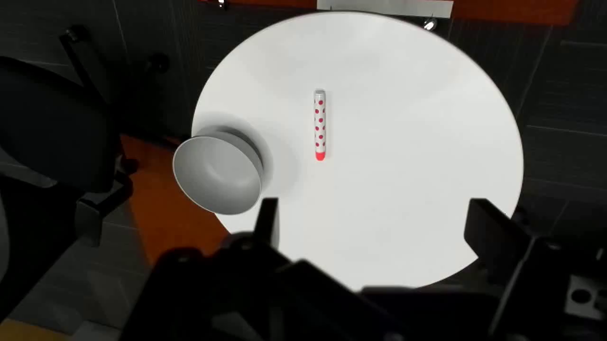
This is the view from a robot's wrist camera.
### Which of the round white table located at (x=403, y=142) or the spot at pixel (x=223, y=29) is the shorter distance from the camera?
The round white table located at (x=403, y=142).

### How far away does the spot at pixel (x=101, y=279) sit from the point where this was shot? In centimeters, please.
244.4cm.

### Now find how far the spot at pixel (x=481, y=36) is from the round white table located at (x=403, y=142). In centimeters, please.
80.1cm.

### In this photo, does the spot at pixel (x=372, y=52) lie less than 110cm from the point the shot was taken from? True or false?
True.

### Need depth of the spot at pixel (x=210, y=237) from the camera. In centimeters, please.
192.6cm.

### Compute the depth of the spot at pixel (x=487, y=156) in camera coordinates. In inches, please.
22.5in.

